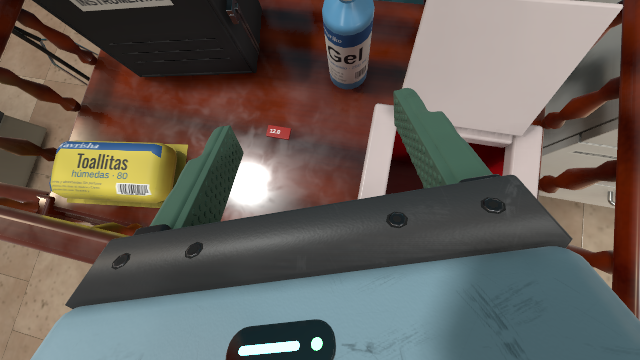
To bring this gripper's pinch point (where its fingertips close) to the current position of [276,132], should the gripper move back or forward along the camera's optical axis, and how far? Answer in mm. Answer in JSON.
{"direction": "forward", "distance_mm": 243}

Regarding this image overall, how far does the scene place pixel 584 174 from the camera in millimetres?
274

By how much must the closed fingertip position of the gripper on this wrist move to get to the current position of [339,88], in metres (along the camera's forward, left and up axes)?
(0.249, -0.034, 0.107)

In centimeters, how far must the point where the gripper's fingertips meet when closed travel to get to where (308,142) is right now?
24.1

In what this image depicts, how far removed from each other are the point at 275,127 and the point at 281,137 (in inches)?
0.73

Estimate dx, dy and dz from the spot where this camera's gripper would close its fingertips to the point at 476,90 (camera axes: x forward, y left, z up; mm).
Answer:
(44, -119, 34)

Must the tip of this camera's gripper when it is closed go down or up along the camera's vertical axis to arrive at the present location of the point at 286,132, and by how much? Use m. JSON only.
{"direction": "up", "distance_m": 0.039}

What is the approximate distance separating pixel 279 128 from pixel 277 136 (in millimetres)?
13

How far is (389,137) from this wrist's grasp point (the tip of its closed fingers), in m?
0.102

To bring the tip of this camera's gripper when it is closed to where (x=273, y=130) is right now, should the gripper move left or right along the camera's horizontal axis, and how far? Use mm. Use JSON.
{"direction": "left", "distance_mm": 65}

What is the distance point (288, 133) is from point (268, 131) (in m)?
0.031

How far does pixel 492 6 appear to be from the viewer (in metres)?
0.154

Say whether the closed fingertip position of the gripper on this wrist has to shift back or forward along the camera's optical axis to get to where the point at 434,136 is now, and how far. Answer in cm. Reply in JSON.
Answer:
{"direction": "back", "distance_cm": 4.9}

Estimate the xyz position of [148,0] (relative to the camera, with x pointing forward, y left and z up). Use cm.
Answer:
(28.1, 18.3, 19.1)

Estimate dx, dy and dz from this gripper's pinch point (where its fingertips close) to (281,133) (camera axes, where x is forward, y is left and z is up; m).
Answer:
(0.242, 0.053, 0.037)

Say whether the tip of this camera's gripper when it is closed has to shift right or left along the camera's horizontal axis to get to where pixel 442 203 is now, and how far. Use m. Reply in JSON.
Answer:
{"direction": "right", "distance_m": 0.032}

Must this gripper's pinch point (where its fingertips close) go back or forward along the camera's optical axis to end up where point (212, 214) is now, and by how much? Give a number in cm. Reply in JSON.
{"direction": "back", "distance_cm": 3.5}

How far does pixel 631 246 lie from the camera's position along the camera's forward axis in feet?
0.687

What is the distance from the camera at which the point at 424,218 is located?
5.9 centimetres

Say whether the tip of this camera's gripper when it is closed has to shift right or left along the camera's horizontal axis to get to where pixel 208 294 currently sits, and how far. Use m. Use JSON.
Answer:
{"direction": "left", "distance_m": 0.019}
